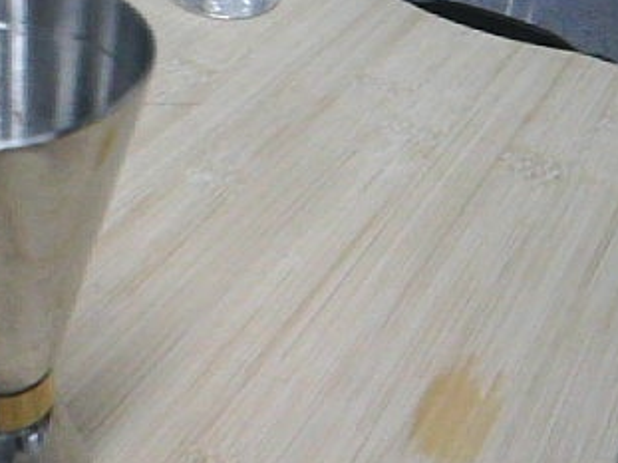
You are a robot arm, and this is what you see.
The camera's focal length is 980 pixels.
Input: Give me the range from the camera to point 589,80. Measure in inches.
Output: 14.5
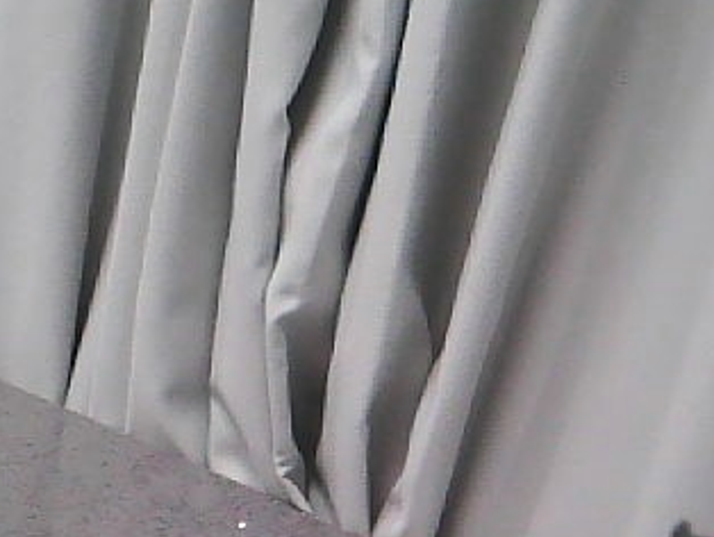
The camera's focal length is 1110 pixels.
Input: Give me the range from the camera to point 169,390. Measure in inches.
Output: 30.0
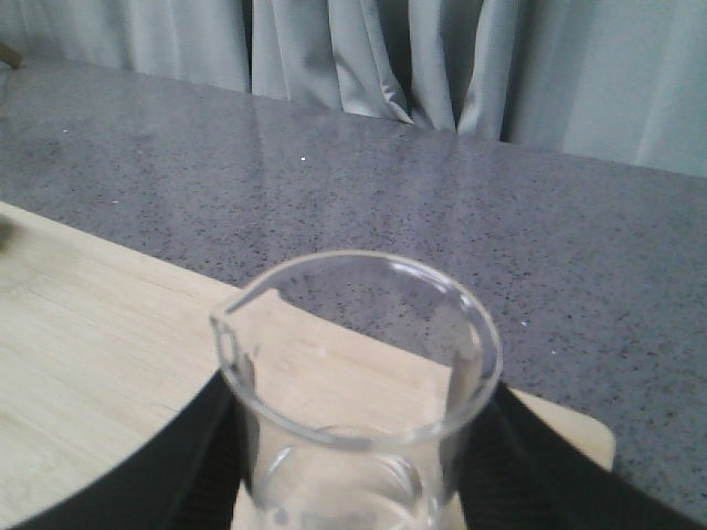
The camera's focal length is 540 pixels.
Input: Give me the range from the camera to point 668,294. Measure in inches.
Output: 11.1
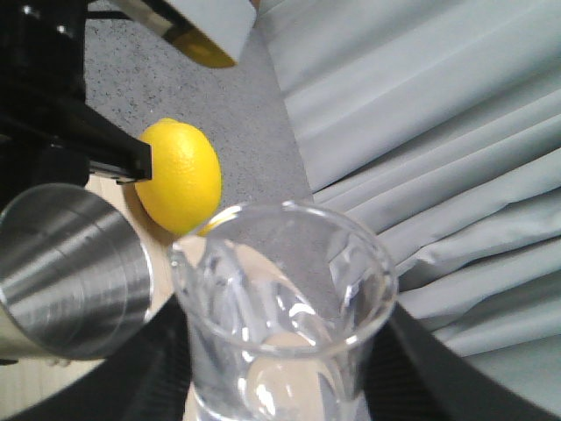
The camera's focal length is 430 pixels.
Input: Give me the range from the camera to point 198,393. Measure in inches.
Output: 4.0
